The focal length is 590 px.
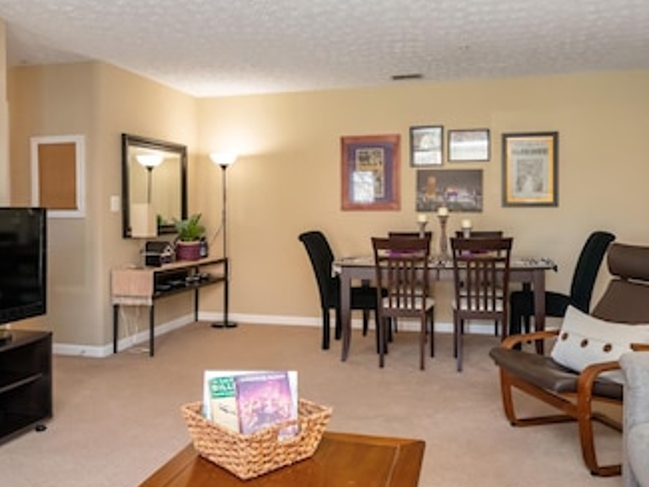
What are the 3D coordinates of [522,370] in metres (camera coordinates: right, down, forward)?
(0.95, 0.61, 2.93)

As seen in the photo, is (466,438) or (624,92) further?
(624,92)

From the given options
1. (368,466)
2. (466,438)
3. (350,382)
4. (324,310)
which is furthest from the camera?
(324,310)

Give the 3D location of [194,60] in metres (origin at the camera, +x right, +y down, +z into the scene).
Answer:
(-1.03, -1.44, 4.50)

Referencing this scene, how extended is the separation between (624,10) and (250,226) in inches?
146

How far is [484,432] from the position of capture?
122 inches

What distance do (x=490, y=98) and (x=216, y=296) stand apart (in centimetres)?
329

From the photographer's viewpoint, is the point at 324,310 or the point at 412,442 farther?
the point at 324,310

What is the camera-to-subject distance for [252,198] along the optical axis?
19.5 ft

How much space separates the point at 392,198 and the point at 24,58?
3.36 meters

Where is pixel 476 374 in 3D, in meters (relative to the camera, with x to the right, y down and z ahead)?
(1.03, 0.89, 4.13)

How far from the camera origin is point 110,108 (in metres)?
4.59

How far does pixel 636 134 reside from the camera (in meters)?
5.13

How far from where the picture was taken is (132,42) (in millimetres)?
3995

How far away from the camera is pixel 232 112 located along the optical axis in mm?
5900

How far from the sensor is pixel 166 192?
5.42m

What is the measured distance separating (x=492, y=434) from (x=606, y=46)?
2.97m

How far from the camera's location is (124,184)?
188 inches

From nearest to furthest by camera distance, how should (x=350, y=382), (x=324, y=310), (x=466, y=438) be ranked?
(x=466, y=438), (x=350, y=382), (x=324, y=310)

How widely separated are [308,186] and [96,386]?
112 inches

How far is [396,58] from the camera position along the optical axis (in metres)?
4.56

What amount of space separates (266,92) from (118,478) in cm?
412
